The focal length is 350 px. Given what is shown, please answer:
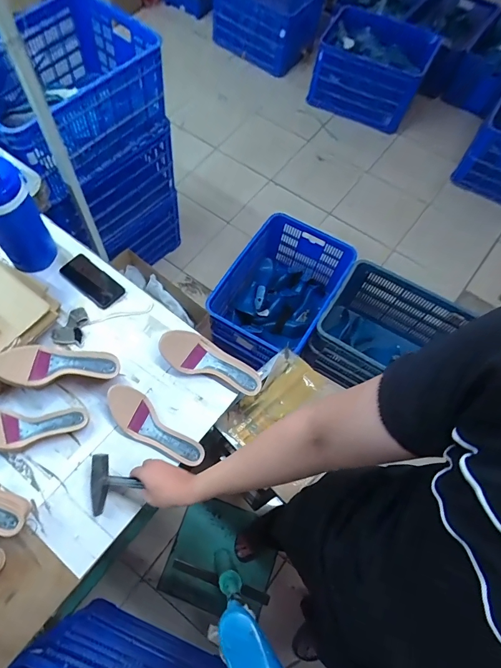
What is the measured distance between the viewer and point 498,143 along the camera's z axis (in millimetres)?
2267

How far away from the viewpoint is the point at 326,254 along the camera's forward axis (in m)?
1.812

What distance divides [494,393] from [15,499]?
2.615 ft

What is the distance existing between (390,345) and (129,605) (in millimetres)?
1595

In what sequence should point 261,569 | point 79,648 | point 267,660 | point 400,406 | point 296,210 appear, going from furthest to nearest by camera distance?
1. point 296,210
2. point 261,569
3. point 79,648
4. point 267,660
5. point 400,406

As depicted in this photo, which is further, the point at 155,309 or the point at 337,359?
the point at 337,359

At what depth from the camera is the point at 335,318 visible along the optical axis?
6.335 ft

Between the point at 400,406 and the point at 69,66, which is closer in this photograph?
the point at 400,406

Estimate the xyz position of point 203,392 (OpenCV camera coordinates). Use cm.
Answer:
(-11.1, 14.1, 79.6)

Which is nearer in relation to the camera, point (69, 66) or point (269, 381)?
point (269, 381)

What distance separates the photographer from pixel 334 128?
2.655 meters

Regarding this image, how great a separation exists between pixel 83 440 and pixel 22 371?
189mm

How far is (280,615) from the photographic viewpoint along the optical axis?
1188 millimetres

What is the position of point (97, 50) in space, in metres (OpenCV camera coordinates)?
(-0.611, -1.069, 1.538)

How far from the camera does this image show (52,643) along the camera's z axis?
708 millimetres

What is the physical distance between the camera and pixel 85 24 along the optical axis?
1480mm

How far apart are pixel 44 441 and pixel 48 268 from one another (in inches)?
18.63

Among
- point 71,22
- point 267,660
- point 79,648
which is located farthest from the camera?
point 71,22

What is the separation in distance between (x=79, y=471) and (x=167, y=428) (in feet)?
0.684

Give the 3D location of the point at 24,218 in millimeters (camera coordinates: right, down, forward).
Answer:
(-526, -256, 822)

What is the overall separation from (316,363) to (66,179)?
1.179 m

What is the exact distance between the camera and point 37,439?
684 mm

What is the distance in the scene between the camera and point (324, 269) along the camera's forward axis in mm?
1878
